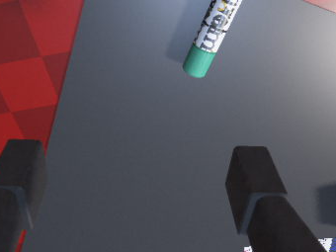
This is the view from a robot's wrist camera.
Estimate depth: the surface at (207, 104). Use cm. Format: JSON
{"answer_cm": 18.5}

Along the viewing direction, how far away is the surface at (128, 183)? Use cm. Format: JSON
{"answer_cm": 21.7}

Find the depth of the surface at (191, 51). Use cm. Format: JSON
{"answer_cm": 15.7}

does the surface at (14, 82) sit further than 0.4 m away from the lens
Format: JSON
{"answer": false}

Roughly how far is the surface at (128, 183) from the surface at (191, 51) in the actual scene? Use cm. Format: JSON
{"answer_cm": 10.1}

